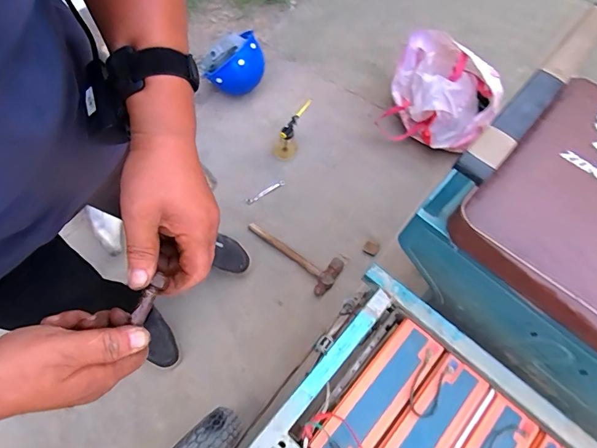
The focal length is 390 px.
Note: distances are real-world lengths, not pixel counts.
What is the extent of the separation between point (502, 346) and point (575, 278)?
0.25 m

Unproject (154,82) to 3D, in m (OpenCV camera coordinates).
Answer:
(-0.111, -0.109, 0.292)

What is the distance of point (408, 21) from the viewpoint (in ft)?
4.79

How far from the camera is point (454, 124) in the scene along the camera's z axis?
3.867 ft

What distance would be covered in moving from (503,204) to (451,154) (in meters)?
0.84

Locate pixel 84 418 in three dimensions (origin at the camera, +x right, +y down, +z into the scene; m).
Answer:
(-0.569, 0.517, 0.993)

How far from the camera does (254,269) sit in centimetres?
117.5

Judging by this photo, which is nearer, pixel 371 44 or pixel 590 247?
pixel 590 247

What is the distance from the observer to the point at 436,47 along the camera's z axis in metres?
1.22

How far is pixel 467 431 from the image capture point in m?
0.63

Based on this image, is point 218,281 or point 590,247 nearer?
point 590,247

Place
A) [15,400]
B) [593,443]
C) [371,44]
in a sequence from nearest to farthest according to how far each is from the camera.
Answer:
1. [15,400]
2. [593,443]
3. [371,44]

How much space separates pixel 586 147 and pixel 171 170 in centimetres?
55.7

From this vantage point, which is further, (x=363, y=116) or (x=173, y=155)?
(x=363, y=116)

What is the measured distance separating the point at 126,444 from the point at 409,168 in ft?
3.83

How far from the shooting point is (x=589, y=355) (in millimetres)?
533

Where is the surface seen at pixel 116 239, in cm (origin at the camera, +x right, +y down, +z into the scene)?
(-52.6, 4.5, 108.4)

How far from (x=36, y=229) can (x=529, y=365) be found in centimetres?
77.2

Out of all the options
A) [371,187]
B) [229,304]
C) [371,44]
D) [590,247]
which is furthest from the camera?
[371,44]

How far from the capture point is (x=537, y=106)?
1.511 ft

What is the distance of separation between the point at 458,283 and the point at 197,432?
521 millimetres

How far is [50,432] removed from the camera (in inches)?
38.64

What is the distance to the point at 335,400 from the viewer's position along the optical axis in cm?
67.0
